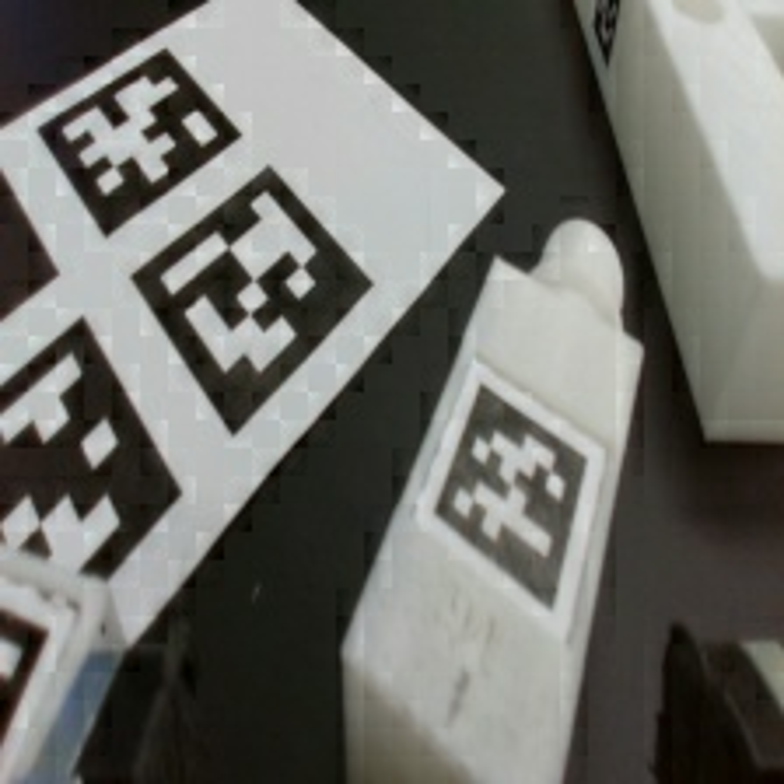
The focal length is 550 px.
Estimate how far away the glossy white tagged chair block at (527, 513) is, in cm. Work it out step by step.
Real span: about 3.2 cm
Edge pixels: (408, 491), (608, 528)
Span in pixels = sqrt((608 - 408)^2 + (528 - 491)^2) = 203 px
Distance from the camera = focal length * real span / span in pixels = 550 * 3.2 / 203 = 8.7 cm
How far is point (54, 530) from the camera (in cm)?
12.0
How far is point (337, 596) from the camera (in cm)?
11.6
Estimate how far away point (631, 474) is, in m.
0.133
